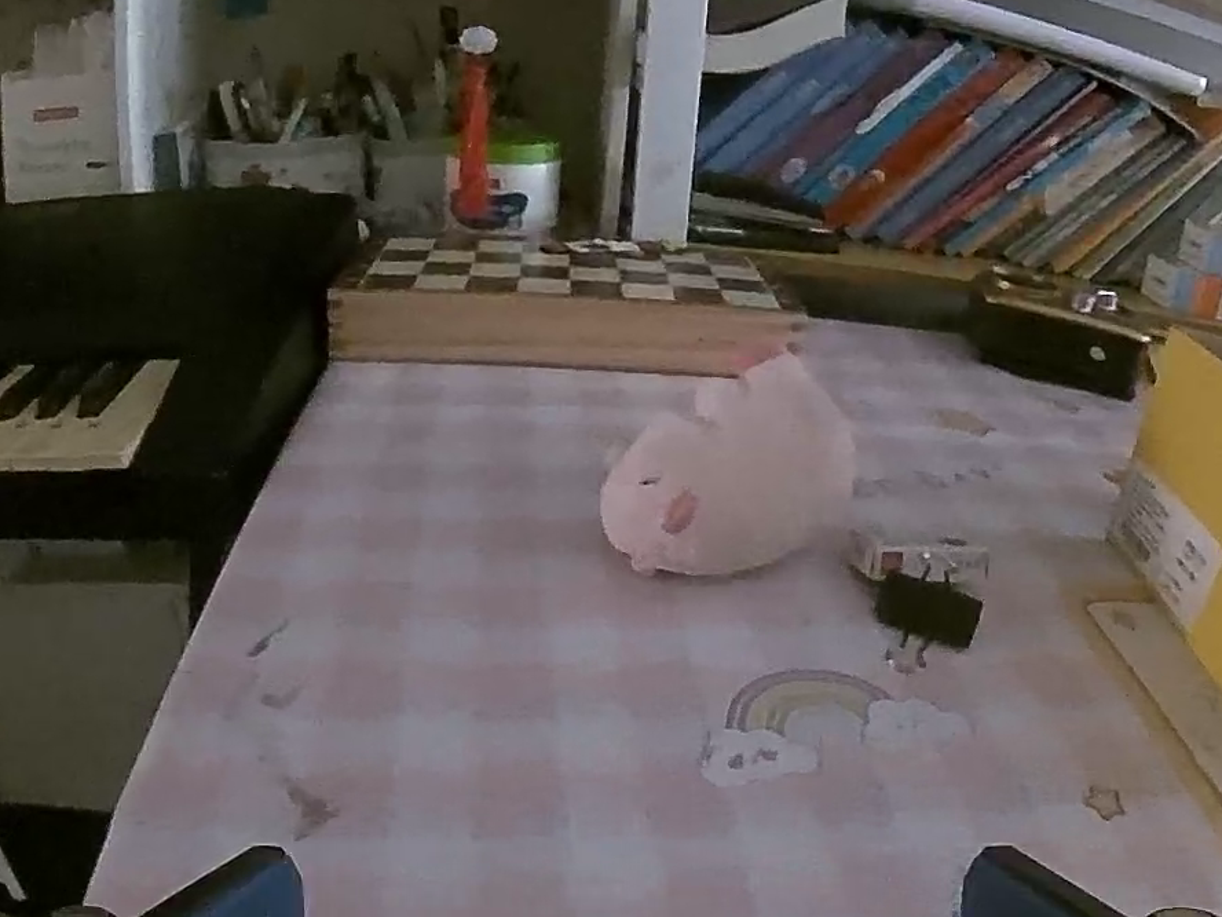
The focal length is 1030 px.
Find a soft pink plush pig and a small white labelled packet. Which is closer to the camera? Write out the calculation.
Soft pink plush pig: at (736, 496), depth: about 38.7 cm
Small white labelled packet: at (922, 561), depth: about 44.0 cm
Comparison: 38.7 < 44.0
Closer to the camera: soft pink plush pig
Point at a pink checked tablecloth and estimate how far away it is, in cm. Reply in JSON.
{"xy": [530, 744], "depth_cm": 32.7}
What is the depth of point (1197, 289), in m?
0.768
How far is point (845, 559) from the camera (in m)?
0.442
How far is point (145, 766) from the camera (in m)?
0.299
